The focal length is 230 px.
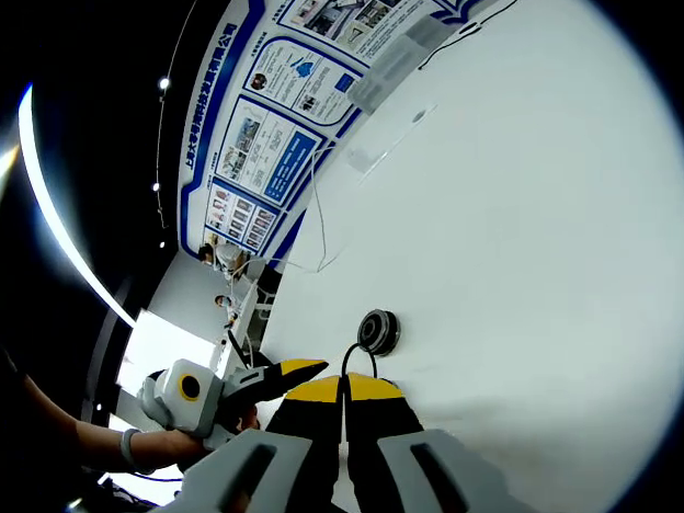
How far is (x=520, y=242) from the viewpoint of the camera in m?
0.13

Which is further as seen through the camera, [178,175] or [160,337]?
[160,337]

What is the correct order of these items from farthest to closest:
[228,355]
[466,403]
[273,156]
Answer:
[273,156], [228,355], [466,403]

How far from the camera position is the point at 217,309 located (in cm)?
397.3

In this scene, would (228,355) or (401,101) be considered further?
(228,355)

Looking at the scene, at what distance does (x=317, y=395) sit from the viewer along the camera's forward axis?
8.0 cm

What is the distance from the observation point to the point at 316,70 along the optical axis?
5.060 feet

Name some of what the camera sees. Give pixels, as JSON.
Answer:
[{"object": "ring", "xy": [349, 358]}]

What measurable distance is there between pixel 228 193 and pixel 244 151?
2.387ft

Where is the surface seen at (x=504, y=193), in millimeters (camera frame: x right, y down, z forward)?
(135, -54, 153)

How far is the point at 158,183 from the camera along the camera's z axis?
2222 mm

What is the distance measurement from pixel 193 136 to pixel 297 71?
1.50 metres

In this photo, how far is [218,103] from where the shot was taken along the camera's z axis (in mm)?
1787

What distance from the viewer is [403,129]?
17.28 inches

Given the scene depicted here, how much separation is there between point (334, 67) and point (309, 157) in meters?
1.01

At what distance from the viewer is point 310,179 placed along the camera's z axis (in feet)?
8.26

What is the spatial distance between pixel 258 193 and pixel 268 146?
0.70 m

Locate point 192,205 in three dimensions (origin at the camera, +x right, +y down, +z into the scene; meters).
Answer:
(-2.301, -0.807, 2.985)
